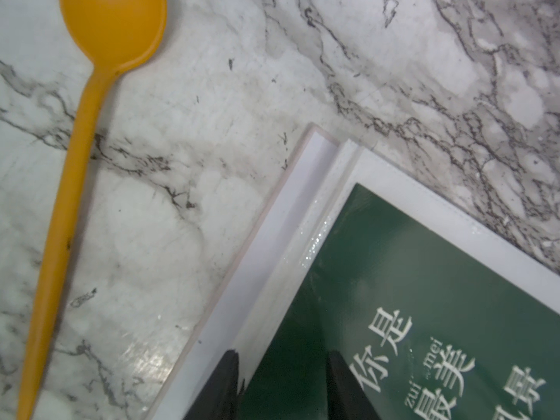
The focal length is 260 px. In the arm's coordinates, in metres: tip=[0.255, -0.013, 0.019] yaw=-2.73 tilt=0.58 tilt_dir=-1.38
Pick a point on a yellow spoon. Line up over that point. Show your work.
Yellow spoon: pixel (113, 11)
Going straight down, the gripper lands at: (277, 361)
Offset right in the picture ~ -0.064 m
Offset up in the picture ~ 0.126 m
Picture right, in the arm's axes = (cos(yaw), sin(yaw)) = (cos(-2.73), sin(-2.73)) = (-0.916, -0.400)
Picture up, in the arm's axes = (-sin(yaw), cos(yaw)) = (0.400, -0.916)
Move = offset right * picture right + offset up * picture up = -0.064 * (-0.916, -0.400) + 0.126 * (0.400, -0.916) = (0.109, -0.090) m
Goal = tip + move = (0.255, -0.013) + (0.109, -0.090) = (0.364, -0.103) m
Length of the move = sqrt(0.109**2 + (-0.090)**2) = 0.141 m
Lined up before the move (within 0.02 m)? 0.141 >= 0.02, so no
